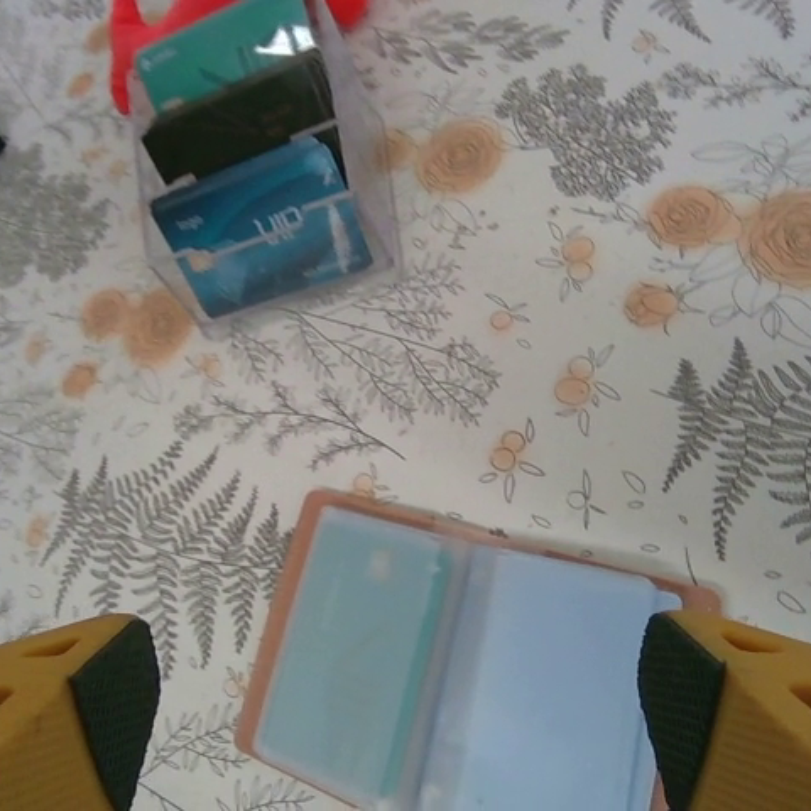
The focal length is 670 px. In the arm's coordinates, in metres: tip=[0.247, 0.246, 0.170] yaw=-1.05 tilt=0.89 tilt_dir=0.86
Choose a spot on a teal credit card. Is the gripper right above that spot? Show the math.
Teal credit card: at (350, 674)
Going straight down, the gripper lands at: (567, 653)
Error right in the image ≈ -0.079 m
Error up in the image ≈ -0.008 m
Image right, in the arm's axes = (cos(yaw), sin(yaw)) = (cos(-1.05), sin(-1.05)) = (0.498, -0.867)
Image up, in the arm's axes = (-sin(yaw), cos(yaw)) = (0.867, 0.498)
Move = error right × image right + error up × image up = -0.079 × (0.498, -0.867) + (-0.008) × (0.867, 0.498) = (-0.046, 0.065) m
New position = tip + move = (0.247, 0.246) + (-0.046, 0.065) = (0.201, 0.311) m
Distance to move = √((-0.046)² + 0.065²) = 0.080 m
Lined up (within 0.02 m)? 0.080 ≥ 0.02, so no
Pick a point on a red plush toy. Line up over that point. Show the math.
Red plush toy: at (132, 32)
Going straight down, the gripper lands at: (567, 653)
Error right in the image ≈ -0.201 m
Error up in the image ≈ 0.324 m
Image right, in the arm's axes = (cos(yaw), sin(yaw)) = (cos(-1.05), sin(-1.05)) = (0.498, -0.867)
Image up, in the arm's axes = (-sin(yaw), cos(yaw)) = (0.867, 0.498)
Move = error right × image right + error up × image up = -0.201 × (0.498, -0.867) + 0.324 × (0.867, 0.498) = (0.181, 0.336) m
New position = tip + move = (0.247, 0.246) + (0.181, 0.336) = (0.428, 0.582) m
Distance to move = √(0.181² + 0.336²) = 0.382 m
Lined up before the move (within 0.02 m)? 0.382 ≥ 0.02, so no
